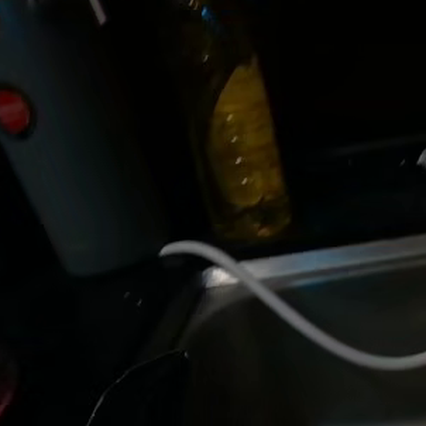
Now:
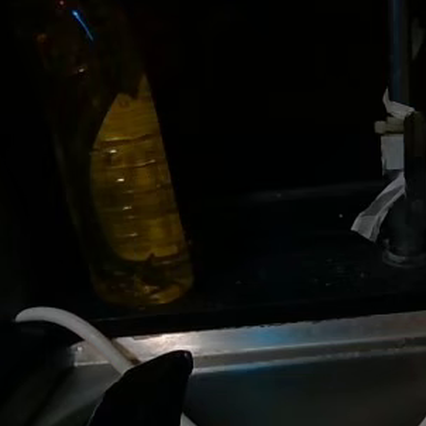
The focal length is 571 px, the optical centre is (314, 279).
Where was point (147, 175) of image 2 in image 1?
[255, 137]
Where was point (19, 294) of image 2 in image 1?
[160, 234]
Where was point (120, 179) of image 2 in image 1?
[233, 141]
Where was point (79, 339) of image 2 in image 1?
[212, 264]
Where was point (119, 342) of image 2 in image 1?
[243, 264]
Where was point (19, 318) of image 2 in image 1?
[162, 252]
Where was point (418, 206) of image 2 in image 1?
out of view
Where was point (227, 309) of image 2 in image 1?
[321, 235]
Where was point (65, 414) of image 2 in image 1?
[210, 314]
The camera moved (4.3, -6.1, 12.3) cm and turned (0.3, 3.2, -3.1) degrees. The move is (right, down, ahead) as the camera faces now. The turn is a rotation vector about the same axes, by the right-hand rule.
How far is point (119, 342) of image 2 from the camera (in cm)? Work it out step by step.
Match in image 1: (243, 264)
Lens distortion: small
With the camera's turn undone = (243, 264) rotated by (-0.3, -3.2, 3.1) degrees = (211, 262)
Disparity in x = 211 - 119 = 92 px
Pixels from centre = 211 - 314 = -103 px
Depth = (focal length · move right - pixels from centre · move ahead) / disparity = (571 · 4.3 - (-103) · 12.3) / 92 = (2455.3 - (-1266.9)) / 92 = 3722.2 / 92 = 40.5 cm
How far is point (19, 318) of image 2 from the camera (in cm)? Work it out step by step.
Match in image 1: (162, 252)
Lens distortion: small
With the camera's turn undone = (162, 252) rotated by (-0.3, -3.2, 3.1) degrees = (129, 245)
Disparity in x = 129 - 19 = 110 px
Pixels from centre = 129 - 314 = -185 px
Depth = (focal length · move right - pixels from centre · move ahead) / disparity = (571 · 4.3 - (-185) · 12.3) / 110 = (2455.3 - (-2275.5)) / 110 = 4730.8 / 110 = 43.0 cm
